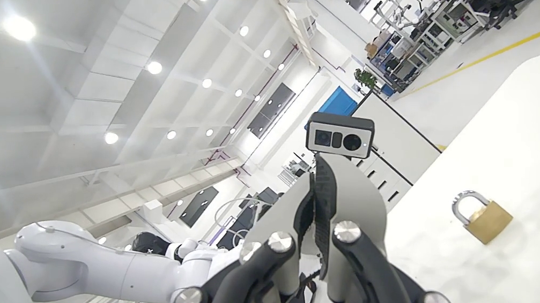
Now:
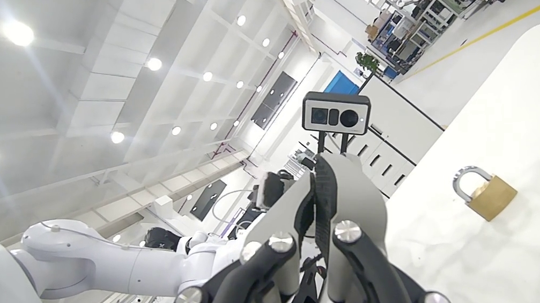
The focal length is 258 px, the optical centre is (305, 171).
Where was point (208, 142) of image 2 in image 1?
[202, 148]
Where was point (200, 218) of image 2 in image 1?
[189, 225]
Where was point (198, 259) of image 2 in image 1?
[193, 266]
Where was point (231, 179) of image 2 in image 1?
[224, 186]
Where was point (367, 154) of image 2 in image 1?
[363, 168]
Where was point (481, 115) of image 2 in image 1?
[478, 140]
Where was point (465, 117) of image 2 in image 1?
[462, 141]
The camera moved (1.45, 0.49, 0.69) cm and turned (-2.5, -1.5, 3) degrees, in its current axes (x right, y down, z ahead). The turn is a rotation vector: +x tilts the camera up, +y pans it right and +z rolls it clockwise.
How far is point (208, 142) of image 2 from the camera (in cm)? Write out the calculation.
Same point in image 1: (202, 148)
Lens distortion: small
Without the rotation = (202, 148) rotated by (2.5, 1.5, -3) degrees = (208, 142)
Disparity in x = 208 - 208 = 0 px, too small to triangulate
Depth by eye ≈ 656.3 cm
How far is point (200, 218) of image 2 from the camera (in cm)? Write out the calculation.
Same point in image 1: (189, 225)
Lens distortion: small
Without the rotation = (189, 225) rotated by (2.5, 1.5, -3) degrees = (201, 219)
Disparity in x = 201 - 200 = 1 px, too small to triangulate
Depth by eye ≈ 626.4 cm
